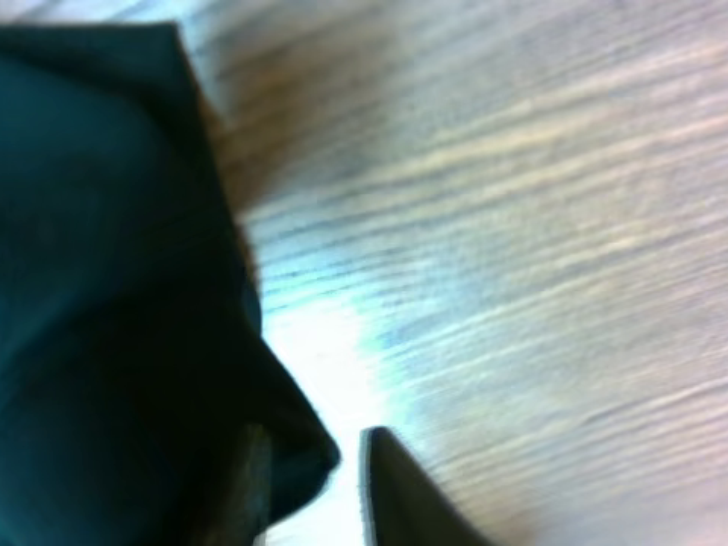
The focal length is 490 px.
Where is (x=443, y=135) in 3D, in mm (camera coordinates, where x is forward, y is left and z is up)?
(175, -27, 48)

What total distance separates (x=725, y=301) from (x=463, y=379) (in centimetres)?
11.9

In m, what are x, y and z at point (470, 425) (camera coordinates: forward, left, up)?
(0.252, -0.053, -0.076)

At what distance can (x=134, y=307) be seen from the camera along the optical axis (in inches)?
5.93

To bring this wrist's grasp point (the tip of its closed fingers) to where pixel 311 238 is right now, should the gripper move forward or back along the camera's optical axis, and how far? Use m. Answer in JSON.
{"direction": "forward", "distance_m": 0.093}

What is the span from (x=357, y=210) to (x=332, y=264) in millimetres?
24

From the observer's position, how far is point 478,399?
243 millimetres

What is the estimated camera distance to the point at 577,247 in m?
0.207

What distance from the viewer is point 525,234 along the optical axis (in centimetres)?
20.0

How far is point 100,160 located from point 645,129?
0.617ft

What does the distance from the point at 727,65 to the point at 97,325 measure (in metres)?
0.224

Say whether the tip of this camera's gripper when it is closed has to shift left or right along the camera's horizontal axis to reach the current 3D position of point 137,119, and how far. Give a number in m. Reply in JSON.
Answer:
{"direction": "left", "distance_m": 0.062}

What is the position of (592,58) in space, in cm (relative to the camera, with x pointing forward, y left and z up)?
(17.0, -7.5, 7.1)

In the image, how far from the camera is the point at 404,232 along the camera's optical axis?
0.192 metres

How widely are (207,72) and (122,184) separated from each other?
46 mm

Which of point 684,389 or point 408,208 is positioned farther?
point 684,389

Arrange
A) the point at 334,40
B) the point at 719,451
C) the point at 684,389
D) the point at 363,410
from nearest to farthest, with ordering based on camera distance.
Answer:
1. the point at 334,40
2. the point at 363,410
3. the point at 684,389
4. the point at 719,451

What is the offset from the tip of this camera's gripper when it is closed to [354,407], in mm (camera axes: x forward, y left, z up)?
(140, -5, -29)

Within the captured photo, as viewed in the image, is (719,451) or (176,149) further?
(719,451)

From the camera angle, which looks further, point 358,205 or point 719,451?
point 719,451

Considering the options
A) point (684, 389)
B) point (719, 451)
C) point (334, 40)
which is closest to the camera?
point (334, 40)

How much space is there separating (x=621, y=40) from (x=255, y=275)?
15.0cm

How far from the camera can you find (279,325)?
20.5 cm

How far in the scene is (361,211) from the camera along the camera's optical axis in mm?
185

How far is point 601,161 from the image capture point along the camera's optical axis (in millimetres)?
189

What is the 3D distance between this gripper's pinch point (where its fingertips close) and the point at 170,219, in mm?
103

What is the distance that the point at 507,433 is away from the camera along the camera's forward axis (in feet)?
0.847
